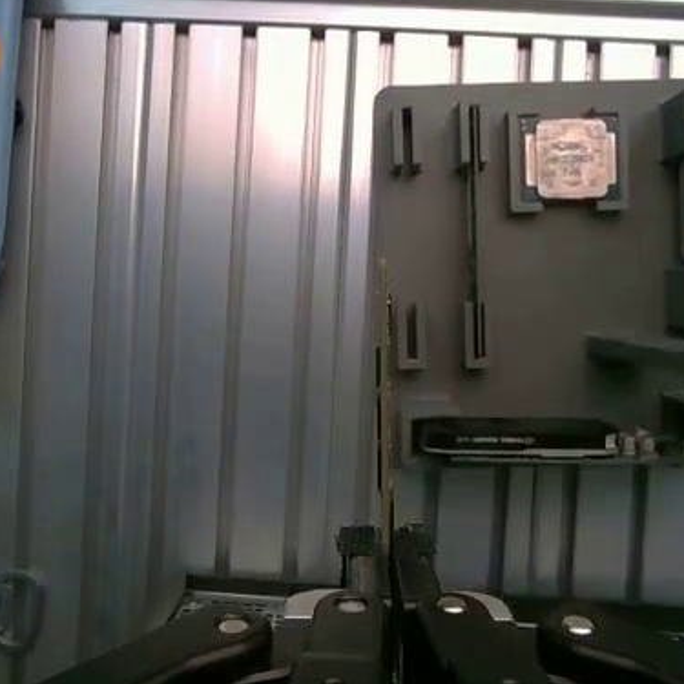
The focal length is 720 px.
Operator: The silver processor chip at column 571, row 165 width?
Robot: About 4.9 cm
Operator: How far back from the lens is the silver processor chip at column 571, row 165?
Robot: About 39.3 cm
